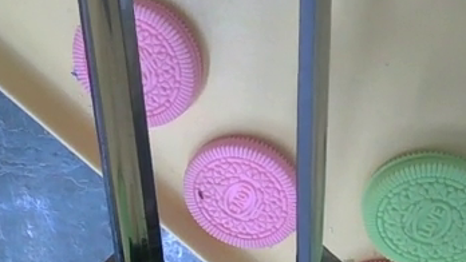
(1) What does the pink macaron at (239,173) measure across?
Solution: 1.6 inches
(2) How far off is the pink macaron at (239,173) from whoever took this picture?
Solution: 8.0 inches
